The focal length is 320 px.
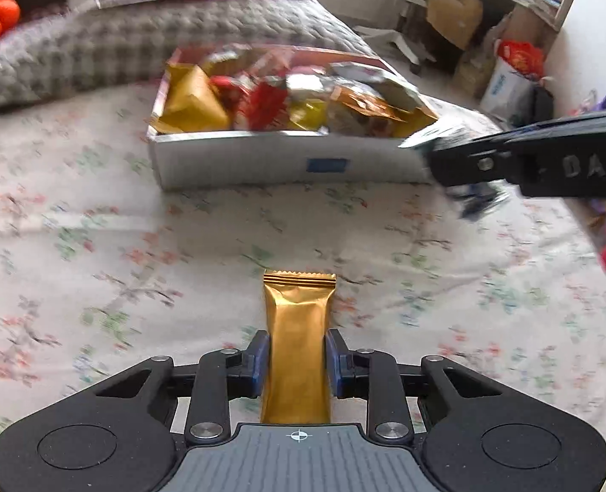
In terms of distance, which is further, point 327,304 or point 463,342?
point 463,342

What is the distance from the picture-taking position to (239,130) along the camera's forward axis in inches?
8.03

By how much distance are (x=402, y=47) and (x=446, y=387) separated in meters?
1.929

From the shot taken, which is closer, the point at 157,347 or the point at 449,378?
the point at 449,378

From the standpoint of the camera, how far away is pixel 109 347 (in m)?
0.142

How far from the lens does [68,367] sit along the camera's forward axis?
5.04 inches

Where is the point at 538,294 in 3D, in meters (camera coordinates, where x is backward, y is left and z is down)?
(-0.224, -0.212, 0.040)

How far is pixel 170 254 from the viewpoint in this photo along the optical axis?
185 millimetres

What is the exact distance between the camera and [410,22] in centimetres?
145.5

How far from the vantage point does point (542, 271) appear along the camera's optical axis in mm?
244

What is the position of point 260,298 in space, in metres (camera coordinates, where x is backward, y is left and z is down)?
(-0.180, 0.025, 0.030)

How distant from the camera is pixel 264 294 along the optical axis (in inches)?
6.75

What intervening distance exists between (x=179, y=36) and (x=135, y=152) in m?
0.182

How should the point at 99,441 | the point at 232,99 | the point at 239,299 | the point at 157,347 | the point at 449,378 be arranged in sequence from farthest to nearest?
the point at 232,99 > the point at 239,299 > the point at 157,347 > the point at 449,378 > the point at 99,441

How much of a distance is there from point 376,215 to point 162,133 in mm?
165

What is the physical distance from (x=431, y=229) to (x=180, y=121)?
0.205 m

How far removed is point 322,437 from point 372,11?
2568 mm

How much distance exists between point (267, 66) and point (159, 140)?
0.429 feet

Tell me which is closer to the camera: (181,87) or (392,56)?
(181,87)

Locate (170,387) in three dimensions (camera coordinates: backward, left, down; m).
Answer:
(-0.081, 0.039, 0.042)

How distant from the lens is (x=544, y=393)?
16.5cm

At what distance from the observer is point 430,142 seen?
12.7cm

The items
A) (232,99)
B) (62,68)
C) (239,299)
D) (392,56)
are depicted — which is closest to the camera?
(239,299)
